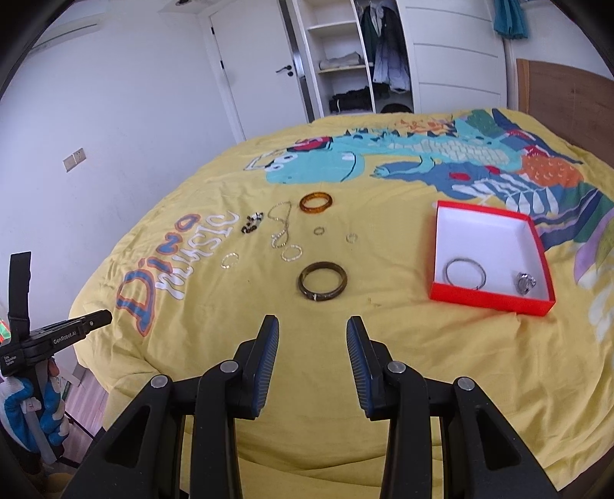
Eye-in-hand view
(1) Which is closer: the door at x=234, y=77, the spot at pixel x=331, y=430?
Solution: Going with the spot at pixel x=331, y=430.
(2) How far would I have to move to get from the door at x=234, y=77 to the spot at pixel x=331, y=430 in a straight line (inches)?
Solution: Roughly 107 inches in a straight line.
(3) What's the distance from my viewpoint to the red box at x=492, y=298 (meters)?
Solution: Around 0.24 meters.
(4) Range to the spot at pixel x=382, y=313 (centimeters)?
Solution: Approximately 30 centimeters.
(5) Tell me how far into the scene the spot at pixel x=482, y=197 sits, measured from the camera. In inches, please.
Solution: The camera is 16 inches from the spot at pixel x=482, y=197.
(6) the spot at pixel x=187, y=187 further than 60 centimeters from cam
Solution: yep
